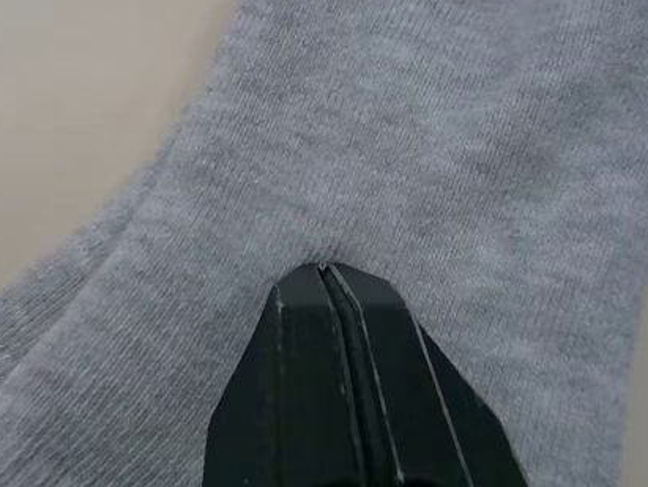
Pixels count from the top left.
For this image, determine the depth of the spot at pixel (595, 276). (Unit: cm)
About 9.7 centimeters.
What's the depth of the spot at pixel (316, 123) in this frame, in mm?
About 102 millimeters.
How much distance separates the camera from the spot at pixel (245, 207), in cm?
About 9.5 centimeters.
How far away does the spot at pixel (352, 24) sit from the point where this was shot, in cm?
About 10.9 centimeters.
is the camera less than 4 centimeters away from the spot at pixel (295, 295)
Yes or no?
No.
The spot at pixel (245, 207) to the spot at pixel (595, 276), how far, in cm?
About 5.3 centimeters.
